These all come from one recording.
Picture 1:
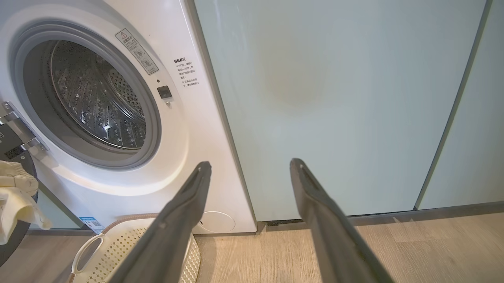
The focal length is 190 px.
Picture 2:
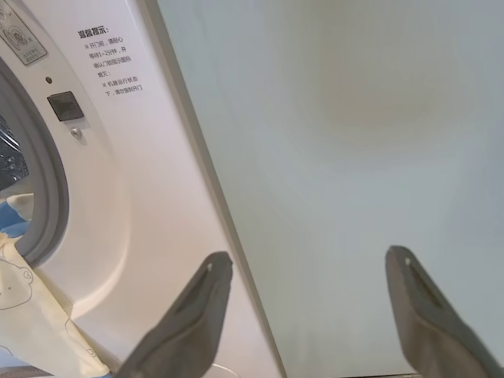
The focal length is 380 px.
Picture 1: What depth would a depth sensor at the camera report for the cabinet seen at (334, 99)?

33.7 cm

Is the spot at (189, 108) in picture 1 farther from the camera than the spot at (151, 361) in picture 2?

yes

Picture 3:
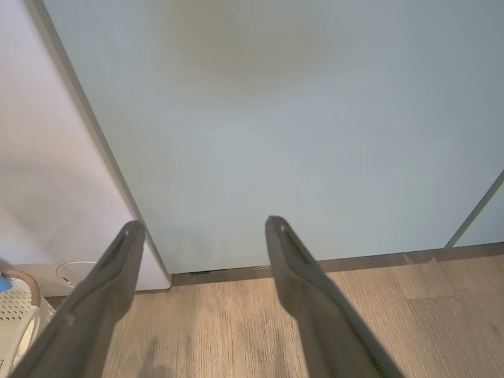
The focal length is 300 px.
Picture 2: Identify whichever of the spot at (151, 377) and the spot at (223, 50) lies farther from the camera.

the spot at (223, 50)

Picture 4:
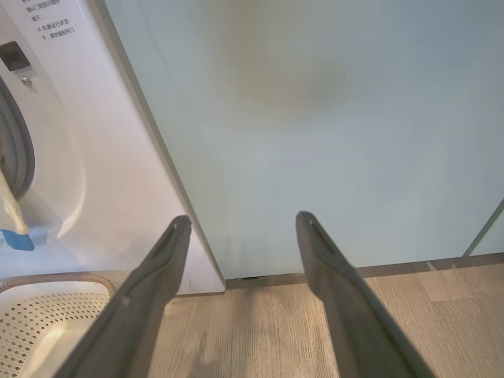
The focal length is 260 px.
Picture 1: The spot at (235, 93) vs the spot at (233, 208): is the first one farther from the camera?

no

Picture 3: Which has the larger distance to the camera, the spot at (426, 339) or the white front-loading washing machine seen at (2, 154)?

the spot at (426, 339)

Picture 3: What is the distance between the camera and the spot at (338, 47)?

22.5 cm

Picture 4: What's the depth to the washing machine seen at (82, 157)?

26.8 cm

